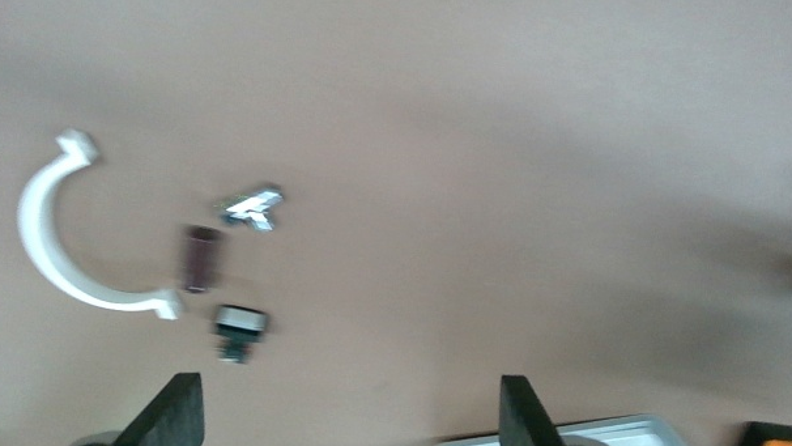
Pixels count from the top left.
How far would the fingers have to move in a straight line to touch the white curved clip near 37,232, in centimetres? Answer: 44.1 centimetres.
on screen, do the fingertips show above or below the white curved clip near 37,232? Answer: Below.
